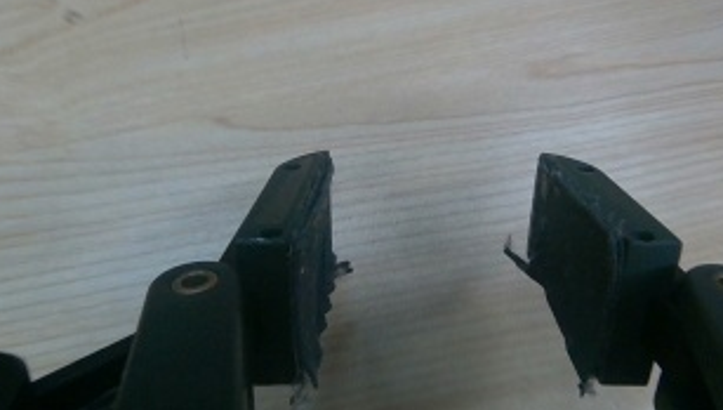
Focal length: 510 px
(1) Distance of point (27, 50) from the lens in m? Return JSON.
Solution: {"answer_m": 0.144}
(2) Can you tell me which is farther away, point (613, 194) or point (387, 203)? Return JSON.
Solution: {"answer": "point (387, 203)"}
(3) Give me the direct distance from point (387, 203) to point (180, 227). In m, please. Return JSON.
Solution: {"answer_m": 0.050}
